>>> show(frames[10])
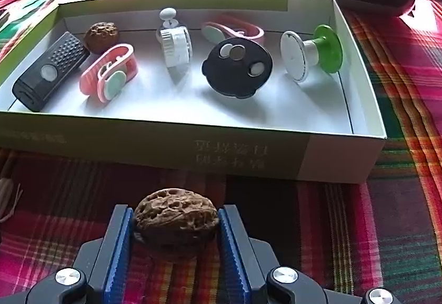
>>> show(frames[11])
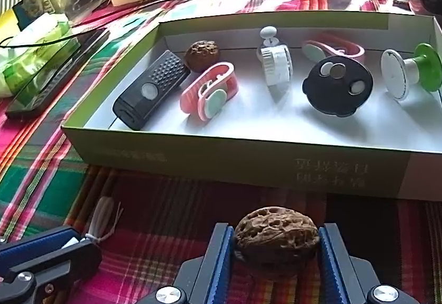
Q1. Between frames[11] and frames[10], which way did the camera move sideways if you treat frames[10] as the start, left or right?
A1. left

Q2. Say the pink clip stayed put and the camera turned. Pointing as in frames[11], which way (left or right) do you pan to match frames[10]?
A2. right

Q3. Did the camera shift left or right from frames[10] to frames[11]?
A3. left

